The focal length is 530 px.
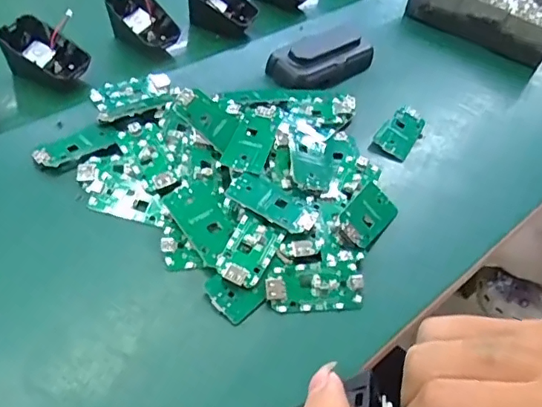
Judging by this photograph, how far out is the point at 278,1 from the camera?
58.2 centimetres

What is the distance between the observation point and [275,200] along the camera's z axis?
1.224 feet

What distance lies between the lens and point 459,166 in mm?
458

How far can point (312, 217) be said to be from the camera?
1.214 feet

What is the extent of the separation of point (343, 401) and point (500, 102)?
438 mm

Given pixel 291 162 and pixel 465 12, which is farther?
pixel 465 12

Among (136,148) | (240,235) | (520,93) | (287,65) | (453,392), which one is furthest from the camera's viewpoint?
(520,93)

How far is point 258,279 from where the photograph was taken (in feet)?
1.104

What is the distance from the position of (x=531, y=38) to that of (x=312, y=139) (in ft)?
1.001

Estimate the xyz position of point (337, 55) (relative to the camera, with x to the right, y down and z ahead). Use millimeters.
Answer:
(61, -137, 487)

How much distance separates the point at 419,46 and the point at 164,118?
314mm

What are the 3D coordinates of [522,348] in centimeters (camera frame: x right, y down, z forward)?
(8.9, 5.1, 18.7)

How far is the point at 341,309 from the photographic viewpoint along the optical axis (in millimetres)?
342

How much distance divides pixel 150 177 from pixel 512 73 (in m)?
0.409

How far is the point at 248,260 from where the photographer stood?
0.343 metres

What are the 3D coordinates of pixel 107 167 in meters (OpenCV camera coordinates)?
(-0.118, -0.026, 0.380)

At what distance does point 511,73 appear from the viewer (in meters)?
0.563

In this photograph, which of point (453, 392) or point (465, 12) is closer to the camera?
point (453, 392)

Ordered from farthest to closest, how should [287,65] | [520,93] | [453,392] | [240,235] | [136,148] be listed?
[520,93], [287,65], [136,148], [240,235], [453,392]

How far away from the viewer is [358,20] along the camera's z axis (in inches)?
23.13

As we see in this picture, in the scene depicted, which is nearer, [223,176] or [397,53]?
[223,176]

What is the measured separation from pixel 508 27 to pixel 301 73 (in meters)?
0.251
